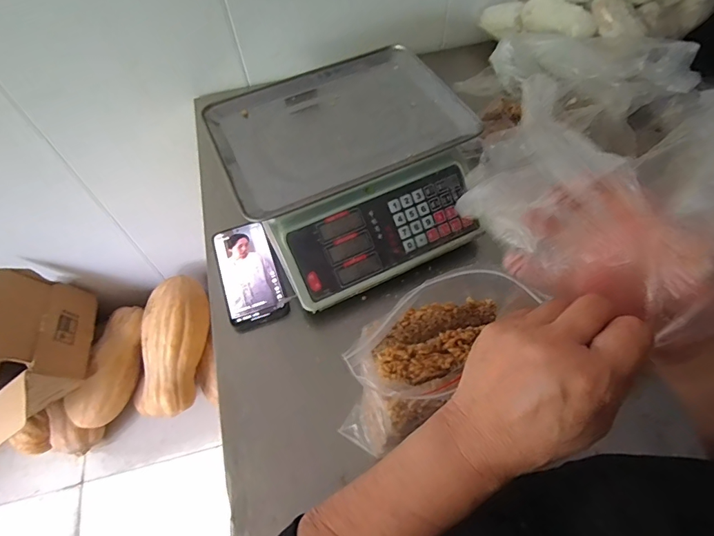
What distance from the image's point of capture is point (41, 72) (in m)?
0.731

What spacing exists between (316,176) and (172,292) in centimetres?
75.0

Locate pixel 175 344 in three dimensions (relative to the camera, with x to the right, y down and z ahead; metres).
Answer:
(-0.472, 0.198, 1.096)

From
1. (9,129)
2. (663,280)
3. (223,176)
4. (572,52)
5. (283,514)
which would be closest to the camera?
(663,280)

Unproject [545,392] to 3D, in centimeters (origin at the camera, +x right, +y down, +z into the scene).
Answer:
(9.0, 6.0, 20.2)

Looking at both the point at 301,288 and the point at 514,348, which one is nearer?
the point at 514,348

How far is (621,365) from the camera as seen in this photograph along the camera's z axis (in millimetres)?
196

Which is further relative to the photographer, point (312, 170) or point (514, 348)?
point (312, 170)

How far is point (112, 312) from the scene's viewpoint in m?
1.182

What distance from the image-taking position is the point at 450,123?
0.576 m

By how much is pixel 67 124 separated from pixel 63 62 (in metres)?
0.116

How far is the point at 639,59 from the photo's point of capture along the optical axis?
0.511 metres

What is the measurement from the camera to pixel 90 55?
2.414ft

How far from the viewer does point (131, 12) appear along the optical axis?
70.6 centimetres

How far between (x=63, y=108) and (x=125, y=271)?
514mm

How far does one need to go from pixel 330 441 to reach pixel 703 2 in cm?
83.0

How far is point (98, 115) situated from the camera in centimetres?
80.6

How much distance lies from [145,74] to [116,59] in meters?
0.049

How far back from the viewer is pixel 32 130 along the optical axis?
789 mm

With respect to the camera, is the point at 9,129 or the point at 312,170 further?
the point at 9,129

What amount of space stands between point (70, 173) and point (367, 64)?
66.3 cm

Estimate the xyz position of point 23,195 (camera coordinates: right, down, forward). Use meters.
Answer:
(-0.703, -0.154, 0.889)

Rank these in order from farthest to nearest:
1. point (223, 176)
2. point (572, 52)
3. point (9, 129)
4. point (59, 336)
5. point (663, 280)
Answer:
point (59, 336), point (9, 129), point (572, 52), point (223, 176), point (663, 280)
